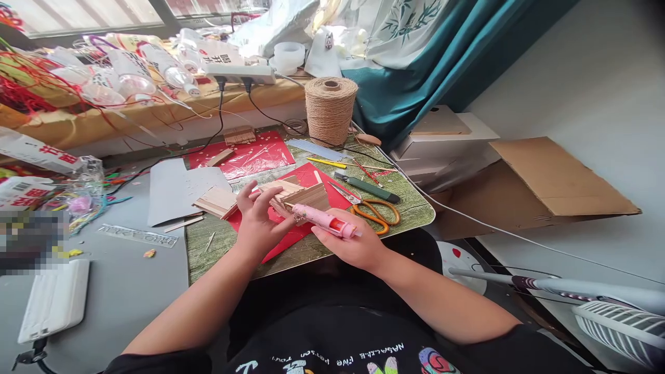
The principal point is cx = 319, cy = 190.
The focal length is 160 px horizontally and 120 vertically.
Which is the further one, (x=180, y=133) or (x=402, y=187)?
(x=180, y=133)

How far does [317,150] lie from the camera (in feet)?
1.71

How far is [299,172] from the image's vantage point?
47.6 centimetres

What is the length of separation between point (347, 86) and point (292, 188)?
35.6 cm

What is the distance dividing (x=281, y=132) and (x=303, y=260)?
20.72 inches

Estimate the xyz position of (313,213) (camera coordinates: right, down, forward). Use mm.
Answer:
(-9, 43, 232)

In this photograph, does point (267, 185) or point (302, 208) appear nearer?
point (302, 208)

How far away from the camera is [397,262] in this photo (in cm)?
24.1

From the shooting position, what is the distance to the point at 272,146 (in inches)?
21.12

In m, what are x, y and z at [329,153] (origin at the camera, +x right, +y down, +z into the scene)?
(0.030, -0.155, 0.513)

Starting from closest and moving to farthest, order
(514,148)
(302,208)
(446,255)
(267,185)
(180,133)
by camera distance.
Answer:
1. (302,208)
2. (267,185)
3. (180,133)
4. (514,148)
5. (446,255)

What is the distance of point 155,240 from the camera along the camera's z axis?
1.250 ft

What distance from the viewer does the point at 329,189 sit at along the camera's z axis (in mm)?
436

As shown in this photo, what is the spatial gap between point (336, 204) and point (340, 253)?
203mm

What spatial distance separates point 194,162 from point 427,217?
2.233ft

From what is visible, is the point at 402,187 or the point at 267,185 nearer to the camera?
the point at 267,185

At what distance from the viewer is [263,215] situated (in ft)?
0.90

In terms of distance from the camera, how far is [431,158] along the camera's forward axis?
0.72 metres

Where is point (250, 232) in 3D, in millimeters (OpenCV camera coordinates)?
(-117, 92, 275)

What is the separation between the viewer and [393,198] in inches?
16.39

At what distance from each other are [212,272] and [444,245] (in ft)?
3.93

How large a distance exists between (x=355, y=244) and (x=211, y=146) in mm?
586

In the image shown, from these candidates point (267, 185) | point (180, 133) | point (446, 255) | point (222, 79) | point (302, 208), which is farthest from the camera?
point (446, 255)
